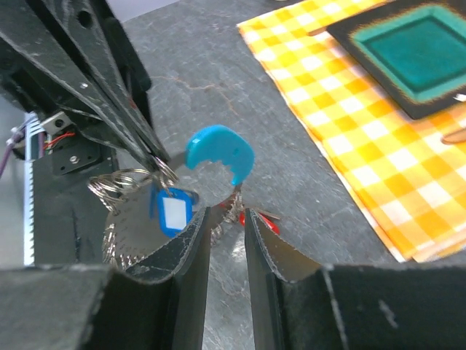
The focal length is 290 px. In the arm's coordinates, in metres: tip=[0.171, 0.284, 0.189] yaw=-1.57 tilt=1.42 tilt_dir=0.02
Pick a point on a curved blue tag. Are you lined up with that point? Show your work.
Curved blue tag: at (214, 144)
Spot straight below the gripper: (251, 282)
Error right in the picture ≈ -0.006 m
Error up in the picture ≈ 0.038 m
Picture right, in the arm's axes = (cos(yaw), sin(yaw)) = (cos(-1.57), sin(-1.57)) = (0.001, -1.000)
Picture up, in the arm's axes = (-sin(yaw), cos(yaw)) = (1.000, 0.001)
Move = error right × picture right + error up × picture up = -0.006 × (0.001, -1.000) + 0.038 × (1.000, 0.001) = (0.038, 0.006) m
Target = tip + move = (0.171, 0.284) + (0.038, 0.006) = (0.209, 0.290) m
Distance to move = √(0.038² + 0.006²) = 0.038 m
Lined up (within 0.02 m)? 0.038 ≥ 0.02, so no
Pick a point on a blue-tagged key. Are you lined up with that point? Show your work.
Blue-tagged key: at (173, 207)
Spot straight below the gripper: (251, 282)
Error right in the picture ≈ -0.035 m
Error up in the picture ≈ 0.014 m
Picture right, in the arm's axes = (cos(yaw), sin(yaw)) = (cos(-1.57), sin(-1.57)) = (0.001, -1.000)
Picture up, in the arm's axes = (-sin(yaw), cos(yaw)) = (1.000, 0.001)
Move = error right × picture right + error up × picture up = -0.035 × (0.001, -1.000) + 0.014 × (1.000, 0.001) = (0.014, 0.035) m
Target = tip + move = (0.171, 0.284) + (0.014, 0.035) = (0.185, 0.319) m
Distance to move = √(0.014² + 0.035²) = 0.038 m
Lined up (within 0.02 m)? 0.038 ≥ 0.02, so no
